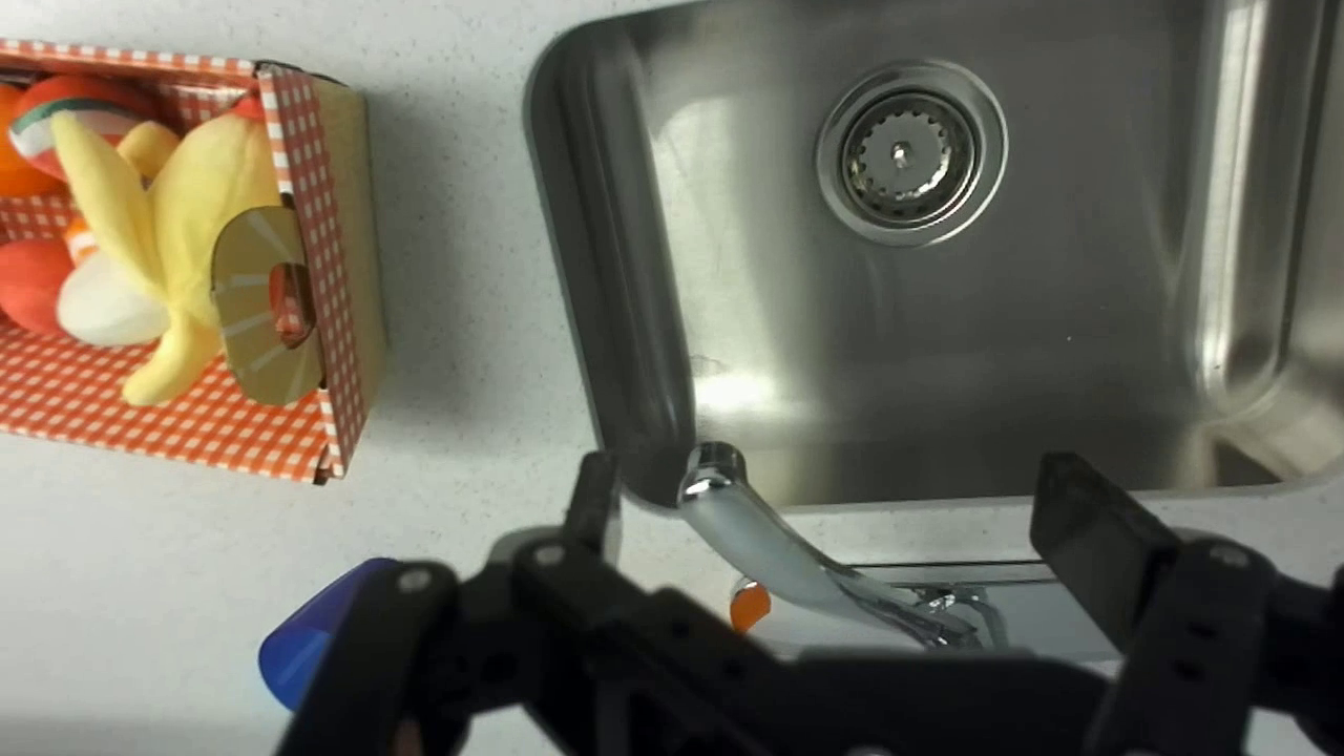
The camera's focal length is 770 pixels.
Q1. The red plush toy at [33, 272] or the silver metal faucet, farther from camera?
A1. the red plush toy

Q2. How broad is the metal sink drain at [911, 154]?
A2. 116mm

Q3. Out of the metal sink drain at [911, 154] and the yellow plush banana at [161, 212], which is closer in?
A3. the yellow plush banana

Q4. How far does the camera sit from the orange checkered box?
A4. 388mm

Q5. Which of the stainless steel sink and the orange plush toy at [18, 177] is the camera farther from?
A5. the stainless steel sink

